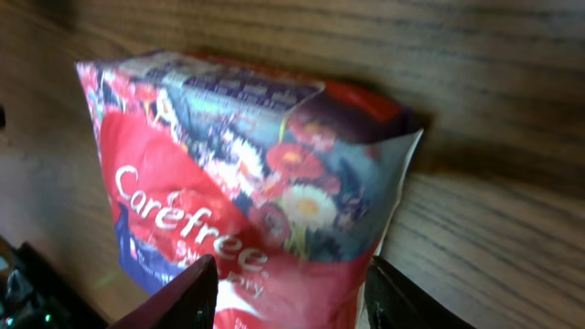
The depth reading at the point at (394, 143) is 8.3 centimetres.
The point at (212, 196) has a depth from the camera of 9.4 centimetres.
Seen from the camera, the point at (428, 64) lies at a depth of 10.2 centimetres.
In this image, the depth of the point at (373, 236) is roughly 8.7 centimetres.
